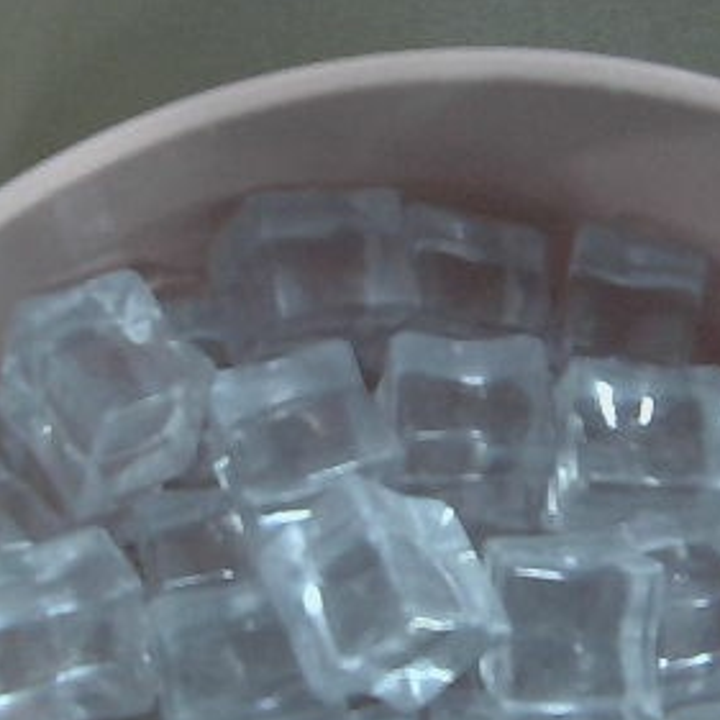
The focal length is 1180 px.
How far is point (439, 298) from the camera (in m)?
0.177
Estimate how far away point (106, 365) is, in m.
0.162
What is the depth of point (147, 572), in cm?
16.9
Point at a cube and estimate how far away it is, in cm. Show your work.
Pixel: (377, 582)
Endpoints: (327, 489), (432, 697)
Size in the image = sqrt((432 - 327)**2 + (697 - 489)**2) = 233 px
Physical size ~ 3.1 cm
Distance = focal length * physical size / size in the image = 1180 * 3.1 / 233 = 15.7 cm
